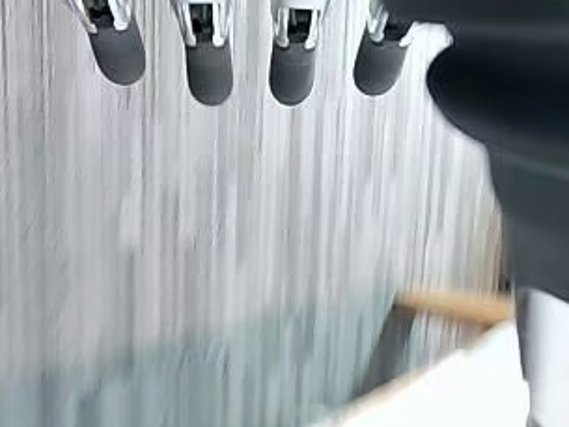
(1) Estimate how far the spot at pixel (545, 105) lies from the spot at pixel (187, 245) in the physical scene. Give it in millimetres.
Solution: 761 millimetres
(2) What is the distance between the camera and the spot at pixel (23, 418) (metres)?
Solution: 0.679 metres
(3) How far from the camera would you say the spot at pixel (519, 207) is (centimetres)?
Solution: 8.1 centimetres
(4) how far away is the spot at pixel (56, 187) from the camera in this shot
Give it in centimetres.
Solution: 67.8 centimetres
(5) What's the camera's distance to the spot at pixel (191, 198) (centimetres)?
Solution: 80.4 centimetres
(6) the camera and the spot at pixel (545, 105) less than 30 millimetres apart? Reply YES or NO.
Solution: NO
